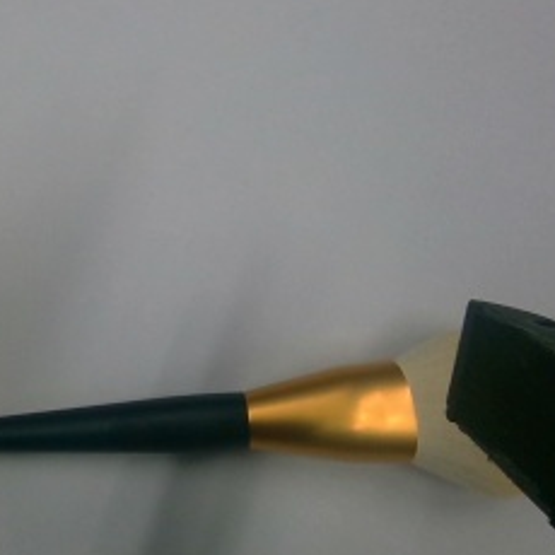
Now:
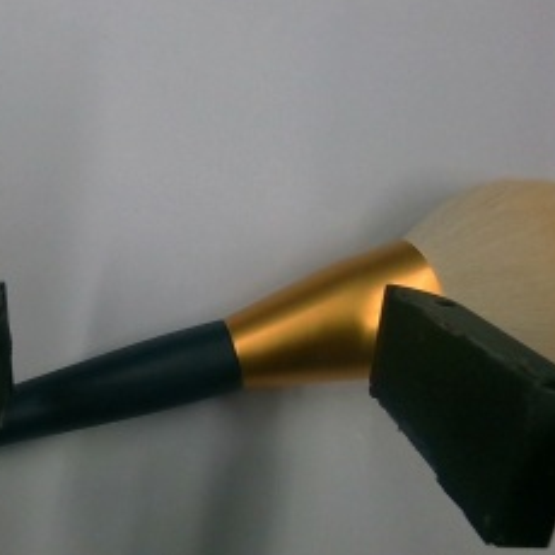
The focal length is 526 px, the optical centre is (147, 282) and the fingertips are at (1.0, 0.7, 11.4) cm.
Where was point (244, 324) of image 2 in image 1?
[260, 398]
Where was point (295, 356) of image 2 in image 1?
[295, 432]
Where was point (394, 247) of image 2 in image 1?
[384, 364]
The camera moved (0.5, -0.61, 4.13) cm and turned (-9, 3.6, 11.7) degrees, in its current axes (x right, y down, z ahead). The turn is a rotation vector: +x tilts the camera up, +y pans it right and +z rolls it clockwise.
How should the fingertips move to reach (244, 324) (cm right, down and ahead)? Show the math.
In image 1: (260, 398)
Lens distortion: small
Corrected for the turn = (260, 398) rotated by (9, -3.6, -11.7) degrees = (236, 292)
Shift in y = 292 - 324 = -32 px
Pixels from centre = 292 - 282 = 10 px
Depth = (focal length * move down - pixels from centre * move ahead) / shift = (526 * (-0.61) - 10 * 4.13) / (-32) = (-320.86 - 41.3) / (-32) = -362.16 / (-32) = 11.3 cm
Right of the camera = (x - centre x) * depth / focal length = (244 - 147) * 11.3 / 526 = 2.1 cm
Down from the camera = (y - centre y) * depth / focal length = (324 - 282) * 11.3 / 526 = 0.9 cm
Offset = (right, down, depth) - fingertips = (2.1, 0.9, 11.3) - (1.0, 0.7, 11.4) = (1.1, 0.2, -0.1) cm
Would the fingertips close on that exact spot? yes
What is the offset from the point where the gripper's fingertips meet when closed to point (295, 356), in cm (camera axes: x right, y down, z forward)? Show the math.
In image 1: (295, 432)
Lens distortion: small
Corrected for the turn = (295, 432) rotated by (9, -3.6, -11.7) degrees = (274, 317)
Shift in y = 317 - 356 = -39 px
Pixels from centre = 317 - 282 = 35 px
Depth = (focal length * move down - pixels from centre * move ahead) / shift = (526 * (-0.61) - 35 * 4.13) / (-39) = (-320.86 - 144.55) / (-39) = -465.41 / (-39) = 11.9 cm
Right of the camera = (x - centre x) * depth / focal length = (295 - 147) * 11.9 / 526 = 3.3 cm
Down from the camera = (y - centre y) * depth / focal length = (356 - 282) * 11.9 / 526 = 1.7 cm
Offset = (right, down, depth) - fingertips = (3.3, 1.7, 11.9) - (1.0, 0.7, 11.4) = (2.3, 1.0, 0.5) cm
Would the fingertips close on that exact spot? maybe
